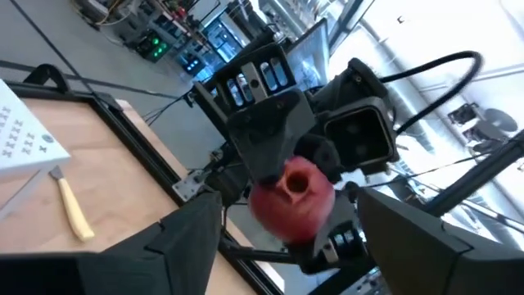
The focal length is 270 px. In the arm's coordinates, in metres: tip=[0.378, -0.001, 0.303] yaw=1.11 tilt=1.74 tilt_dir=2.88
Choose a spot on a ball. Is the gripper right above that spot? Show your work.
Ball: pixel (291, 199)
Spot straight below the gripper: below the picture
Error right in the picture ≈ 0.006 m
Error up in the picture ≈ 0.017 m
Picture right, in the arm's axes = (cos(yaw), sin(yaw)) = (cos(1.11), sin(1.11)) = (0.445, 0.896)
Picture up, in the arm's axes = (-sin(yaw), cos(yaw)) = (-0.896, 0.445)
Move = error right × picture right + error up × picture up = 0.006 × (0.445, 0.896) + 0.017 × (-0.896, 0.445) = (-0.013, 0.013) m
Target = tip + move = (0.378, -0.001) + (-0.013, 0.013) = (0.365, 0.012) m
Distance to move = √((-0.013)² + 0.013²) = 0.018 m
Lined up (within 0.02 m)? 0.018 < 0.02, so yes
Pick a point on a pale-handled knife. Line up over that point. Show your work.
Pale-handled knife: pixel (72, 206)
Spot straight below the gripper: below the picture
Error right in the picture ≈ -0.126 m
Error up in the picture ≈ 0.263 m
Picture right, in the arm's axes = (cos(yaw), sin(yaw)) = (cos(1.11), sin(1.11)) = (0.445, 0.896)
Picture up, in the arm's axes = (-sin(yaw), cos(yaw)) = (-0.896, 0.445)
Move = error right × picture right + error up × picture up = -0.126 × (0.445, 0.896) + 0.263 × (-0.896, 0.445) = (-0.292, 0.004) m
Target = tip + move = (0.378, -0.001) + (-0.292, 0.004) = (0.086, 0.003) m
Distance to move = √((-0.292)² + 0.004²) = 0.292 m
Lined up before the move (within 0.02 m)? 0.292 ≥ 0.02, so no
